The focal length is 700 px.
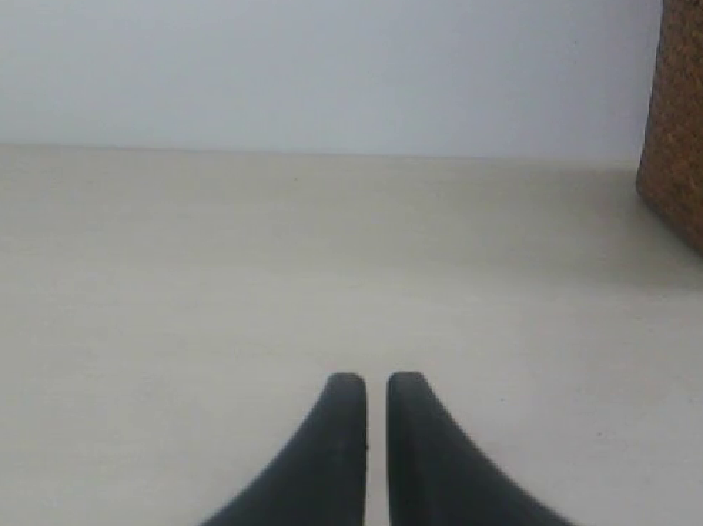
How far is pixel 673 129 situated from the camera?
0.50m

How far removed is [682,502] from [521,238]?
25.7 centimetres

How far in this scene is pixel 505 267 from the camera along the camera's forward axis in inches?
20.13

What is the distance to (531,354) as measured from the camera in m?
0.43

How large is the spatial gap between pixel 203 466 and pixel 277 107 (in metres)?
0.42

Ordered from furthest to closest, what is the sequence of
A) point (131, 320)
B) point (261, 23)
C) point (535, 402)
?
point (261, 23) → point (131, 320) → point (535, 402)

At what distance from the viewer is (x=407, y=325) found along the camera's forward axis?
1.480 feet

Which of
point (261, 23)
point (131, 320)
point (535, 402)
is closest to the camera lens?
point (535, 402)

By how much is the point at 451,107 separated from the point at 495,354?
0.31m

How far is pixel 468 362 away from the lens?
1.374 feet

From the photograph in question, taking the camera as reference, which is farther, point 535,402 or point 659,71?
point 659,71

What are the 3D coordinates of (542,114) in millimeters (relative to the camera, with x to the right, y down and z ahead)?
(181, -141, 660)

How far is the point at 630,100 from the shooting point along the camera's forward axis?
2.106 feet

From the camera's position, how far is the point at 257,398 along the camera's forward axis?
1.295 feet

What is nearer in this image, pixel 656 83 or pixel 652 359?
pixel 652 359

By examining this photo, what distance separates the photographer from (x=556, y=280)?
0.50 meters

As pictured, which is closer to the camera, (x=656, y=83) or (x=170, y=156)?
(x=656, y=83)

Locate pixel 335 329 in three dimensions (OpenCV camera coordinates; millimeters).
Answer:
(-10, 43, 449)

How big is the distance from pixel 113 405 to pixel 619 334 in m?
0.31

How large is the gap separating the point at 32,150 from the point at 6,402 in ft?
1.28

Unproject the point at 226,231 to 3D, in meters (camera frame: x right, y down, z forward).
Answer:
(-0.099, -0.025, 0.562)

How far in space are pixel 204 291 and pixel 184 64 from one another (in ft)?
0.93

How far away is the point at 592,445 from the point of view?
1.187 feet
